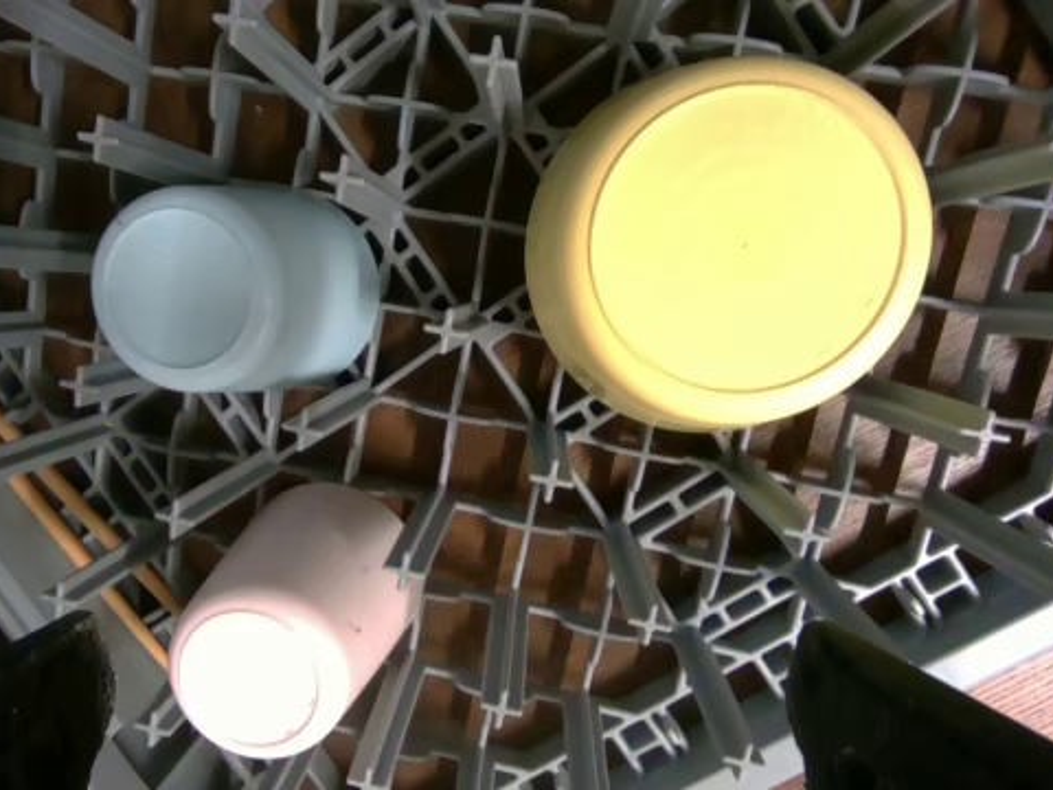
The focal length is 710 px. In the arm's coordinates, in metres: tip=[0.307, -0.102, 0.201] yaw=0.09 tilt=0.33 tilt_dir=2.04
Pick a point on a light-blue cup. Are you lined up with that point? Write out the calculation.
Light-blue cup: pixel (235, 286)
Where the gripper would land: (508, 418)
Gap right in the picture ~ -0.072 m
Gap up in the picture ~ 0.051 m
Picture right, in the arm's axes = (cos(yaw), sin(yaw)) = (cos(0.09), sin(0.09)) = (0.996, 0.090)
Picture up, in the arm's axes = (-sin(yaw), cos(yaw)) = (-0.090, 0.996)
Move = gap right * picture right + gap up * picture up = -0.072 * (0.996, 0.090) + 0.051 * (-0.090, 0.996) = (-0.076, 0.044) m
Goal = tip + move = (0.307, -0.102) + (-0.076, 0.044) = (0.231, -0.058) m
Length of the move = sqrt((-0.076)**2 + 0.044**2) = 0.088 m
Lined up (within 0.02 m)? 0.088 >= 0.02, so no
